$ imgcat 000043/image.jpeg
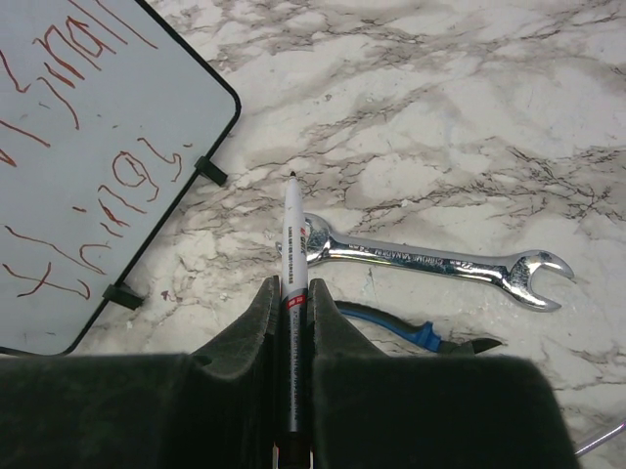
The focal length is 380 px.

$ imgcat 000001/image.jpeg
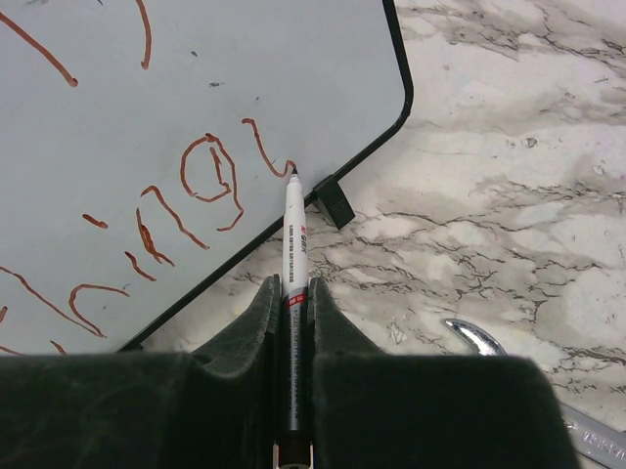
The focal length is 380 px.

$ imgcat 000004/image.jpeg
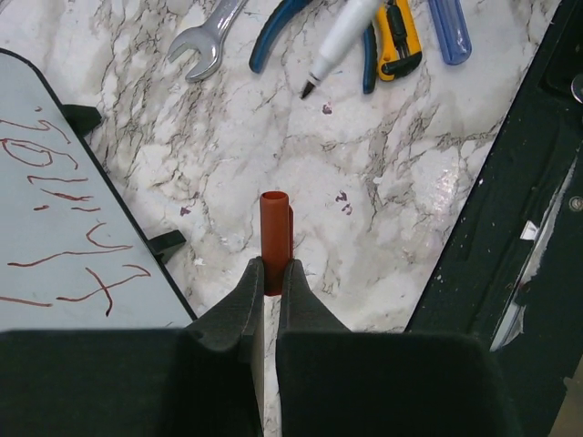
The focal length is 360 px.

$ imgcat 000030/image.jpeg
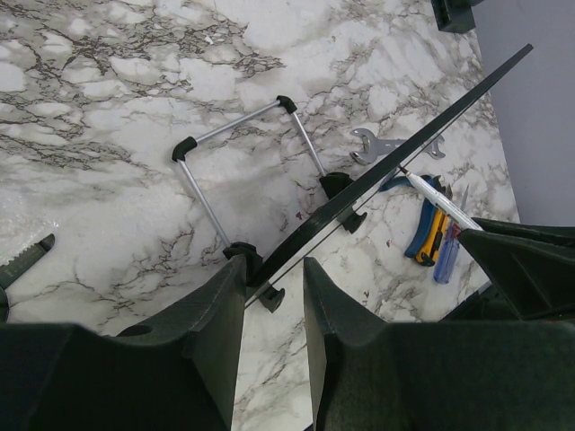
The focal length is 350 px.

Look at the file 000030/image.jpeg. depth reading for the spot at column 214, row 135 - 0.33 meters
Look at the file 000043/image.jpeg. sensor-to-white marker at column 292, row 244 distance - 0.15 meters
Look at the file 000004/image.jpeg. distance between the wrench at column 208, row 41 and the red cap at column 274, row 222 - 0.26 meters
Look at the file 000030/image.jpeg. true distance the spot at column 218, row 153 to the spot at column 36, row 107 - 0.14 meters
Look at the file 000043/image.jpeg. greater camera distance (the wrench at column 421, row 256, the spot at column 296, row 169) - the spot at column 296, row 169
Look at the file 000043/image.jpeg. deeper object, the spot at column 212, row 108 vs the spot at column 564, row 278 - the spot at column 212, row 108
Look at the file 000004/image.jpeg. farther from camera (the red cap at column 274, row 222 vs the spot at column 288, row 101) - the spot at column 288, row 101
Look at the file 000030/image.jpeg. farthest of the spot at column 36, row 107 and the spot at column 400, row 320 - the spot at column 400, row 320
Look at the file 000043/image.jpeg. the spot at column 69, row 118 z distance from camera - 0.28 meters
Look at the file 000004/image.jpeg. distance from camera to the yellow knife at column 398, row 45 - 0.30 meters
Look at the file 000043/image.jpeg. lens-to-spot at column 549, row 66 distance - 0.32 meters
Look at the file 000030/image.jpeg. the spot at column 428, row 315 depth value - 0.50 meters
